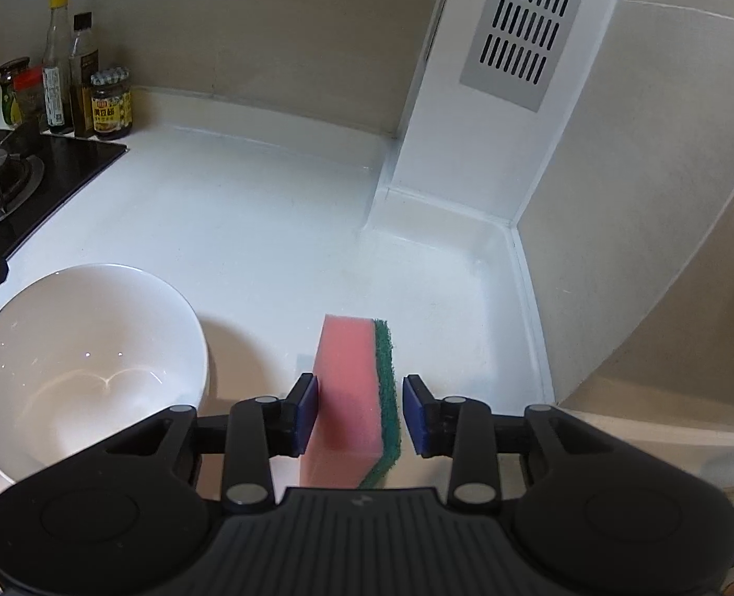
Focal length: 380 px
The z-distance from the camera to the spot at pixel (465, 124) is 34 centimetres.
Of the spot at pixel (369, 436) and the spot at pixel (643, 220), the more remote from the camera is the spot at pixel (643, 220).
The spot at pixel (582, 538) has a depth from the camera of 4 centimetres.
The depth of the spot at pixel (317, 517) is 5 centimetres.
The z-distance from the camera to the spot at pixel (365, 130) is 49 centimetres.
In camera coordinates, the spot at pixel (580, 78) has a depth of 28 centimetres.
